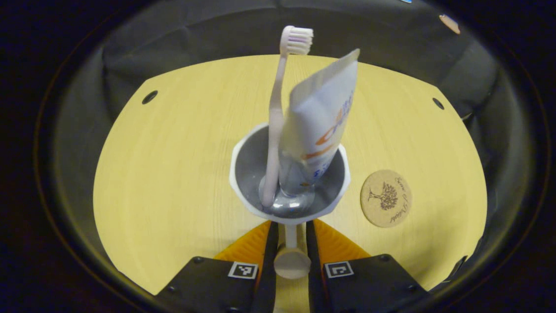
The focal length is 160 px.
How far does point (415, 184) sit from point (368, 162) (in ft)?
0.352

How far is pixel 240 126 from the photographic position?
0.248m

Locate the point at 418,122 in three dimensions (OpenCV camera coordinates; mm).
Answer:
(335, -94, 257)

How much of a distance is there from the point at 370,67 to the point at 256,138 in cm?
50.6

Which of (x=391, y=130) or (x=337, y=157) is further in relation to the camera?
(x=391, y=130)

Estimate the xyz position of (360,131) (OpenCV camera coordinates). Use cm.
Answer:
(14.2, -5.0, 24.2)

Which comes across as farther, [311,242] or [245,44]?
[245,44]

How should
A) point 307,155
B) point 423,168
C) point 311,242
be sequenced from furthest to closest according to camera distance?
point 423,168, point 311,242, point 307,155

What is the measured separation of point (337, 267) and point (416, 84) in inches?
25.84

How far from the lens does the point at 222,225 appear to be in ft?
0.576

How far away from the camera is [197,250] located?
155 millimetres

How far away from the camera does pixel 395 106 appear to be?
279 mm

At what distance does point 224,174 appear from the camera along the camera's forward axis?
209mm

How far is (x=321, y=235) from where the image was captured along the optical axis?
115mm

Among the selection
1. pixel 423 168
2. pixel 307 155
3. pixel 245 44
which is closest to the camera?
pixel 307 155

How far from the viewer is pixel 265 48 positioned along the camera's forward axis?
0.384 meters

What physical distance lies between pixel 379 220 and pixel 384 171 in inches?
3.47

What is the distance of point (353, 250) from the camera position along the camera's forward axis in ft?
0.281

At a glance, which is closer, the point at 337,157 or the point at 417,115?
the point at 337,157

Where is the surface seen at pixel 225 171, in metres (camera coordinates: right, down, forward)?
(-0.073, 0.023, 0.212)

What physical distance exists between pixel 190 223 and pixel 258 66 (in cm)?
41.1

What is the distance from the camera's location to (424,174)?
0.196 meters

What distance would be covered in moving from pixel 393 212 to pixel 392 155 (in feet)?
0.369
